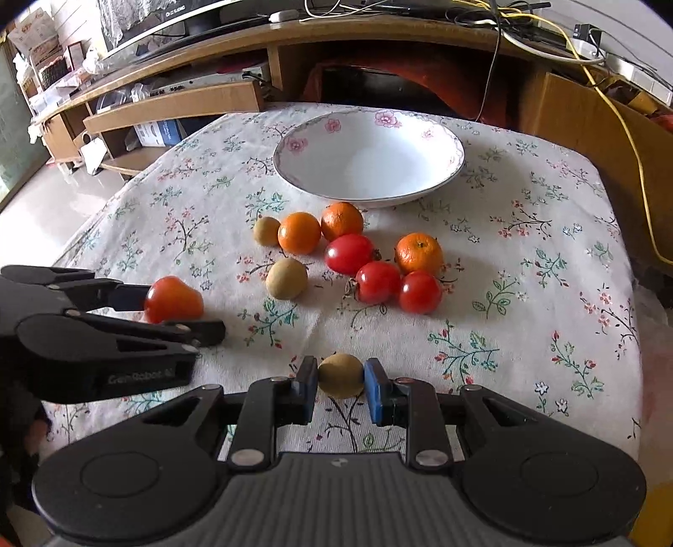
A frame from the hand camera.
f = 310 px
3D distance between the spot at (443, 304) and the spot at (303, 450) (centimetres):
12.9
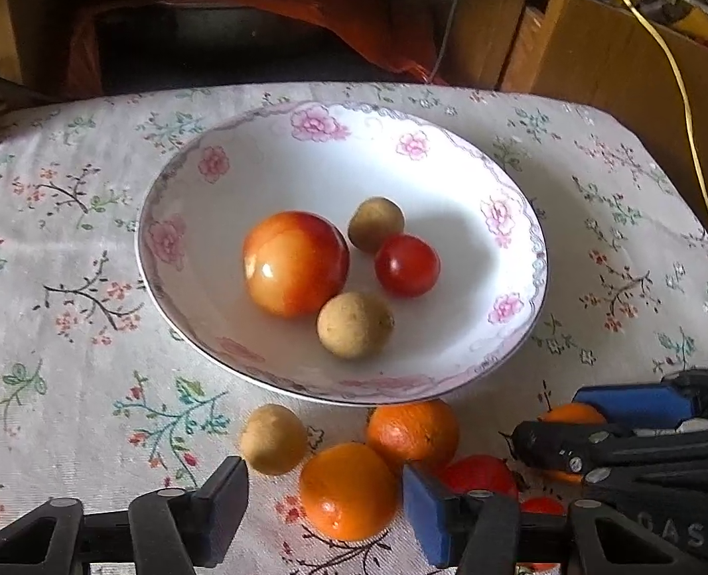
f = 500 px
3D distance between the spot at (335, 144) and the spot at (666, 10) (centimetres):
33.7
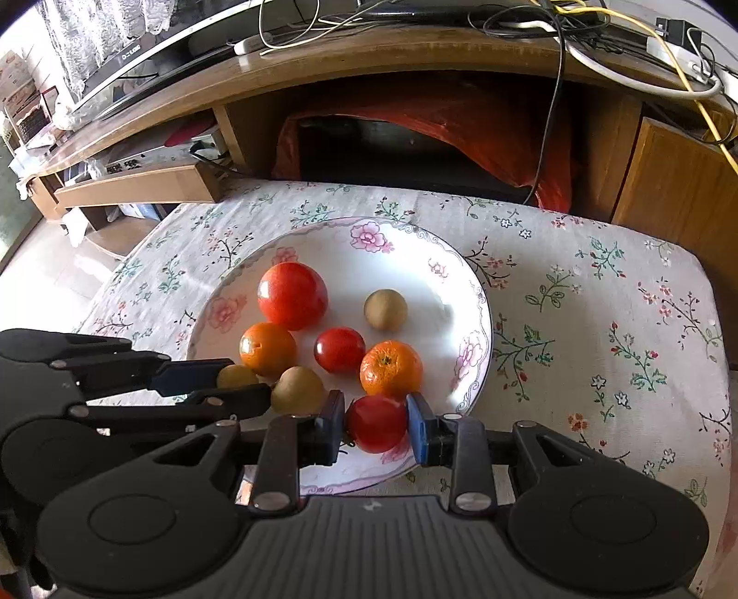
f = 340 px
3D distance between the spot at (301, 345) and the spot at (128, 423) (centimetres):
12.5
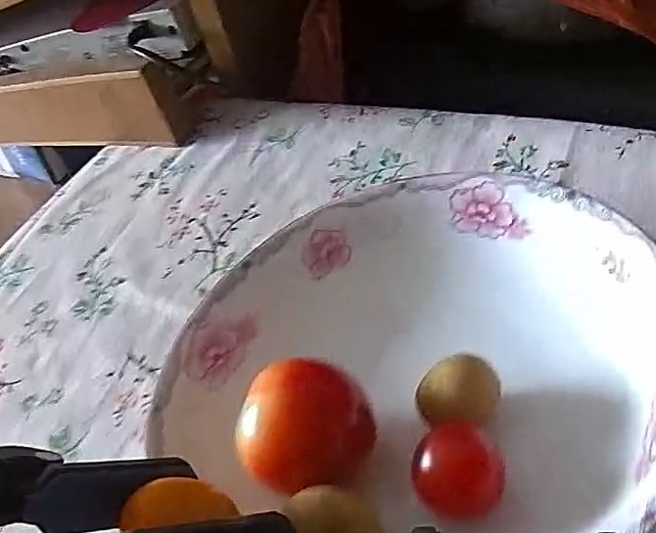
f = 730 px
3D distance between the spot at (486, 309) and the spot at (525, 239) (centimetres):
3.0
